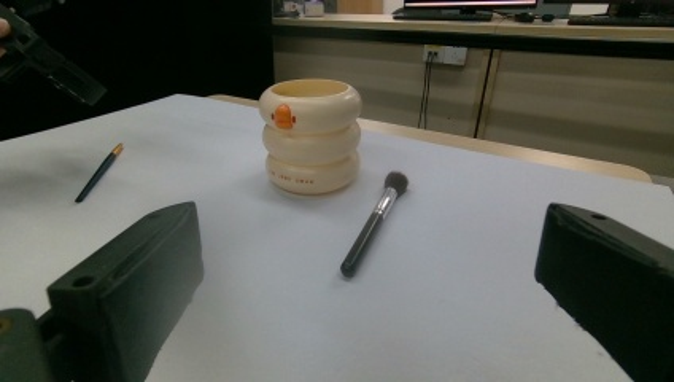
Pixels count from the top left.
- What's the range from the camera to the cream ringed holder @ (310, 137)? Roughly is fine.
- About 13 inches.
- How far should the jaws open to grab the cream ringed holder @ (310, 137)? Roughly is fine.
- The cream ringed holder @ (310, 137): about 4 inches.
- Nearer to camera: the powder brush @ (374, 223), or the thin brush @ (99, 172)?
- The powder brush is closest.
